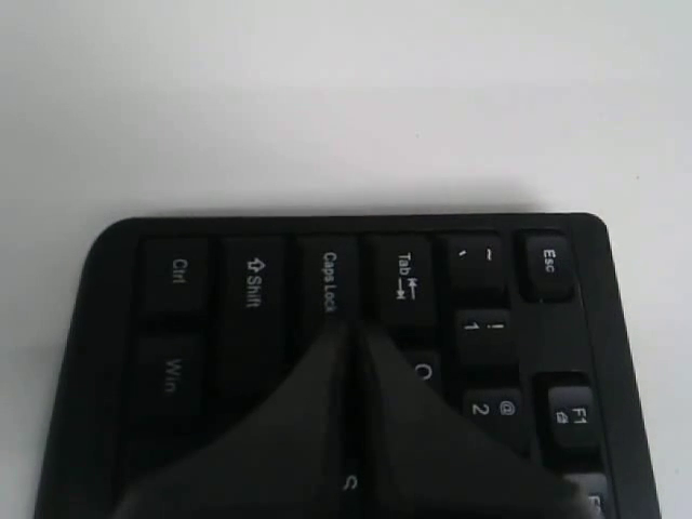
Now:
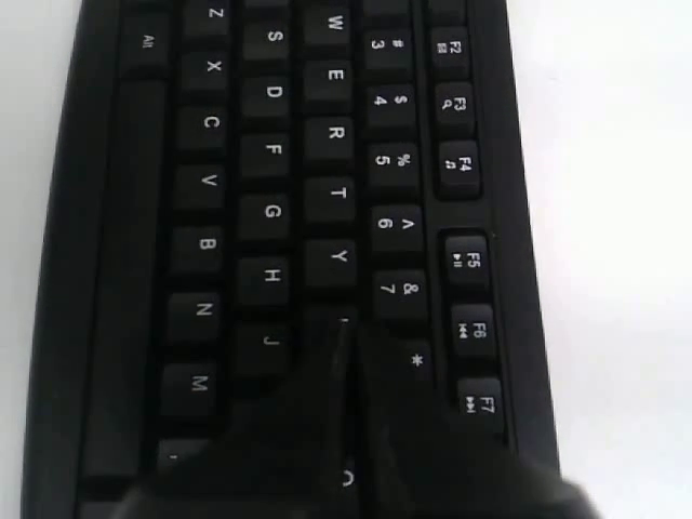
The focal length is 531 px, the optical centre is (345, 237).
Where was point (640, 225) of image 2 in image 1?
out of view
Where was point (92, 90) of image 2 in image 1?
out of view
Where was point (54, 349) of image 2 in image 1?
out of view
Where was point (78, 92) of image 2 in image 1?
out of view
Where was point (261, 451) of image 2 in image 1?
on the gripper
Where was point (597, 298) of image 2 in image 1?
out of view
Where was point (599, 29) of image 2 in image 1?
out of view
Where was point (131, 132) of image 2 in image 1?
out of view
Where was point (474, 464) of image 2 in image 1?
on the gripper
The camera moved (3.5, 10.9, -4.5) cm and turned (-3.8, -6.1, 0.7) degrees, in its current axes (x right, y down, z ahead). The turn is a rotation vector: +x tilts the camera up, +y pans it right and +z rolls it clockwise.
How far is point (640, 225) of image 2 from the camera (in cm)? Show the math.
In image 1: out of view, so can't triangulate
Depth ≈ 17.4 cm
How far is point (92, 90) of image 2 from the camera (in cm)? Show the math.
In image 1: out of view, so can't triangulate
Depth ≈ 17.1 cm
